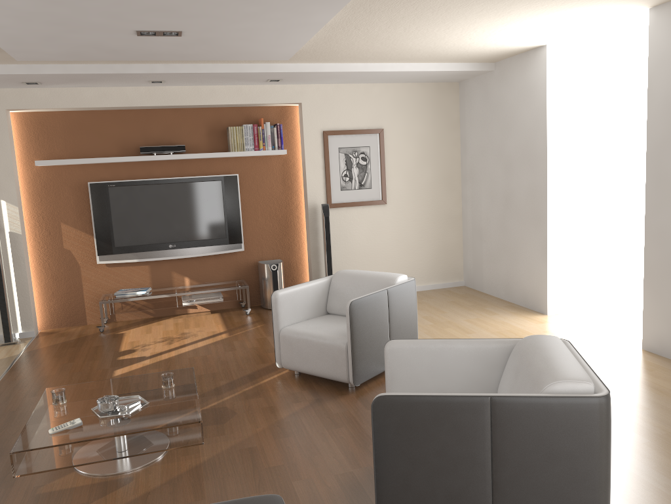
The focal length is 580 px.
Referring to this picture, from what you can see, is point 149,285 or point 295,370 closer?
point 295,370

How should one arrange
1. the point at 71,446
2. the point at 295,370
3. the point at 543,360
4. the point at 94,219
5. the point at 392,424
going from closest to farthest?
the point at 392,424
the point at 543,360
the point at 71,446
the point at 295,370
the point at 94,219

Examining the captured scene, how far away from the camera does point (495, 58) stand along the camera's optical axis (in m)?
6.03

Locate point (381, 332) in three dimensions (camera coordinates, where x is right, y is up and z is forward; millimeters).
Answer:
(332, -585, 4236)

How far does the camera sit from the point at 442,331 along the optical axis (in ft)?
17.8

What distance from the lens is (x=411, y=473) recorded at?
2.32m

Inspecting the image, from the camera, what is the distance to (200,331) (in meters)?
5.91

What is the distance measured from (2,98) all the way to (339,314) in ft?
13.1

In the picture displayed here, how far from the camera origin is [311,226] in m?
6.75

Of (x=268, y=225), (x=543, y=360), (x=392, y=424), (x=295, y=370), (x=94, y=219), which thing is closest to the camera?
(x=392, y=424)

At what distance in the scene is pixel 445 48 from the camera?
5.33 meters

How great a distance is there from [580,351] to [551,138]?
2083mm

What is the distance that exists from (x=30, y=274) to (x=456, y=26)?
4865 millimetres

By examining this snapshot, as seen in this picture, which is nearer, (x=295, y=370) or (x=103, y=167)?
(x=295, y=370)

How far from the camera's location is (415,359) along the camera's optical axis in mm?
2971

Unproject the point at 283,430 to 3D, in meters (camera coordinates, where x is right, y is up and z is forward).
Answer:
(-0.32, -1.08, 3.53)

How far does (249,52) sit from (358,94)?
7.46ft

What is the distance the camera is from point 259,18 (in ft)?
12.0

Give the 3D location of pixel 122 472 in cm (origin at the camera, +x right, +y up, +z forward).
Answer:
(-114, -118, 312)

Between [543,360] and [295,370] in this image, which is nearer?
[543,360]

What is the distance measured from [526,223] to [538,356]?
12.1 ft

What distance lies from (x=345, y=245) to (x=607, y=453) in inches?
191

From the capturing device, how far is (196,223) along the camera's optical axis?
21.4 feet
